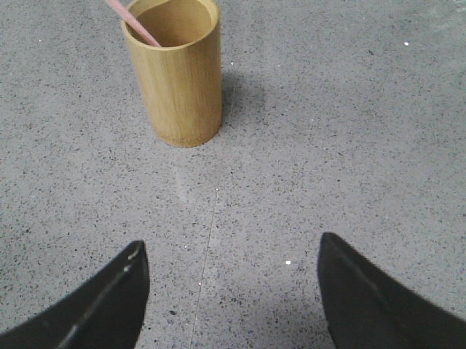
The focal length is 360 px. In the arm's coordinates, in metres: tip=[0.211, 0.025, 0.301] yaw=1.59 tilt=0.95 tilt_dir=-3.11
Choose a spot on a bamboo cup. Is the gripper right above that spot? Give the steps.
Bamboo cup: at (179, 80)
Going straight down, the gripper lands: below the image
Gap right in the image ~ -0.047 m
Gap up in the image ~ 0.190 m
Image right, in the arm's axes = (cos(yaw), sin(yaw)) = (cos(1.59), sin(1.59)) = (-0.019, 1.000)
Image up, in the arm's axes = (-sin(yaw), cos(yaw)) = (-1.000, -0.019)
Move = gap right * image right + gap up * image up = -0.047 * (-0.019, 1.000) + 0.190 * (-1.000, -0.019) = (-0.189, -0.051) m
New position = tip + move = (0.211, 0.025) + (-0.189, -0.051) = (0.022, -0.026) m
Length of the move = sqrt((-0.189)**2 + (-0.051)**2) = 0.196 m
Lined up (within 0.02 m)? 0.196 >= 0.02, so no
